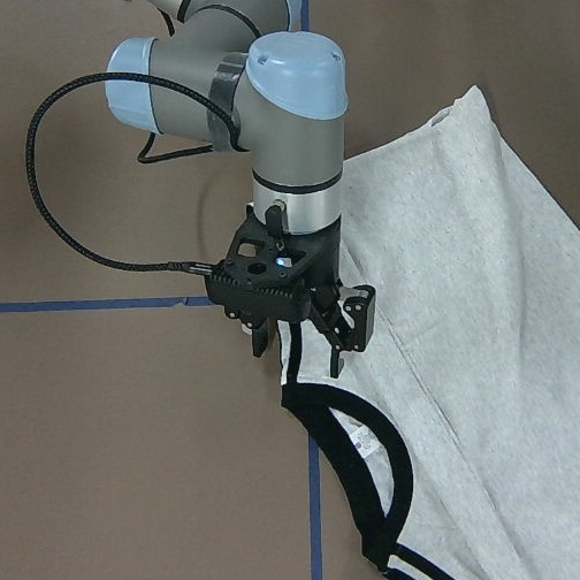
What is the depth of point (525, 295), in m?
0.836
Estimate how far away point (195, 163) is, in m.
0.891
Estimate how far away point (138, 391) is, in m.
0.786
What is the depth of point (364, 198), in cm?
87.6
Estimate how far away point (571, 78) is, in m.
0.965
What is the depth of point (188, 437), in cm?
77.3
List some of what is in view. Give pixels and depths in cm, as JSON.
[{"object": "grey cartoon print t-shirt", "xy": [539, 448], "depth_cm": 77.0}]
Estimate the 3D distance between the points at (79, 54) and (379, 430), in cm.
55.6
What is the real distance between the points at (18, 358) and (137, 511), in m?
0.194
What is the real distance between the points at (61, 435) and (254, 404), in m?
0.187
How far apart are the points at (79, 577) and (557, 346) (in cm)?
50.3
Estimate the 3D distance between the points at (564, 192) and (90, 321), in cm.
52.9
